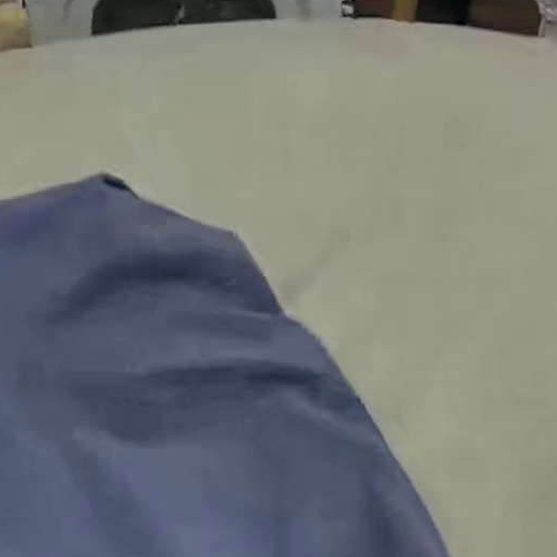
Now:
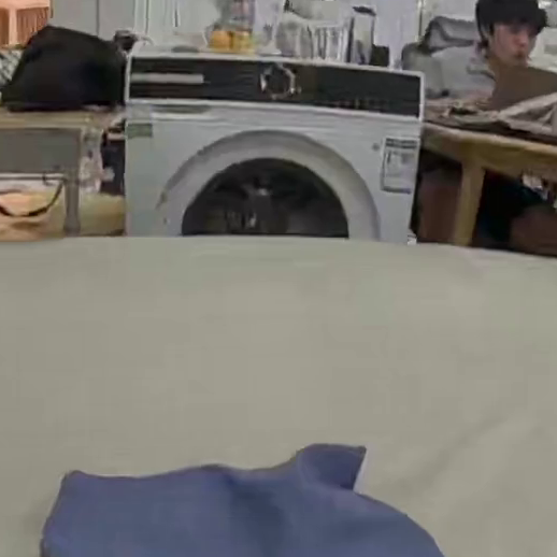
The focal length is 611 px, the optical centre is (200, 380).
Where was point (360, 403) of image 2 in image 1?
[226, 208]
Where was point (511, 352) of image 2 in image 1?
[430, 134]
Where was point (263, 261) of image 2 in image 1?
[158, 55]
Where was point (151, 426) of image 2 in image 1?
out of view
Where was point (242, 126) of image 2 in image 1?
out of view
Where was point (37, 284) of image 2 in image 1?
out of view
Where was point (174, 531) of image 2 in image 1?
out of view
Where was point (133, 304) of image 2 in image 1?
out of view
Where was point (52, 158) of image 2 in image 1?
out of view
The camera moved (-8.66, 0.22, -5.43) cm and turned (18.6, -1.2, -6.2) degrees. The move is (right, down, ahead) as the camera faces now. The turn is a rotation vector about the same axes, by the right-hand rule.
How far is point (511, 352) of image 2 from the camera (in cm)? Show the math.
In image 1: (430, 134)
Lens distortion: too large to triangulate
Depth ≈ 52.6 cm
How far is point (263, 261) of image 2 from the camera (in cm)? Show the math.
In image 1: (158, 55)
Lens distortion: too large to triangulate
Depth ≈ 77.2 cm
